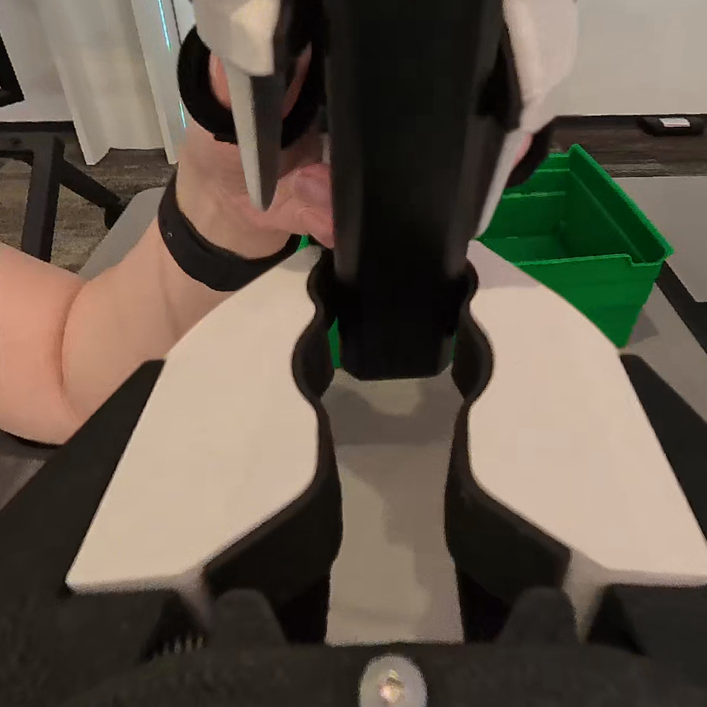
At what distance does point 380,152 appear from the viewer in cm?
8.3

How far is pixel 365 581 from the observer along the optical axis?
0.356 meters

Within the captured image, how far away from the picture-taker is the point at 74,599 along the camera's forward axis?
68 mm

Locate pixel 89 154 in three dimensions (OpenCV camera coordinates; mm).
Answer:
(-1137, -894, 2582)

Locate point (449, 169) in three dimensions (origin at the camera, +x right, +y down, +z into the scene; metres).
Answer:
(0.015, -0.028, 0.085)

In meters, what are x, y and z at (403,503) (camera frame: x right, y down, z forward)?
(0.034, 0.091, 0.391)

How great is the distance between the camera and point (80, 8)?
235.5 cm

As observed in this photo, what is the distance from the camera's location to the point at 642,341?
1.608 feet

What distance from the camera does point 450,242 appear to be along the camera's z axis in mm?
97

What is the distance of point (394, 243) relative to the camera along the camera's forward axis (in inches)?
3.78

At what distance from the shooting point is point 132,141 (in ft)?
8.985

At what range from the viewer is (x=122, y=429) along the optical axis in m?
0.086
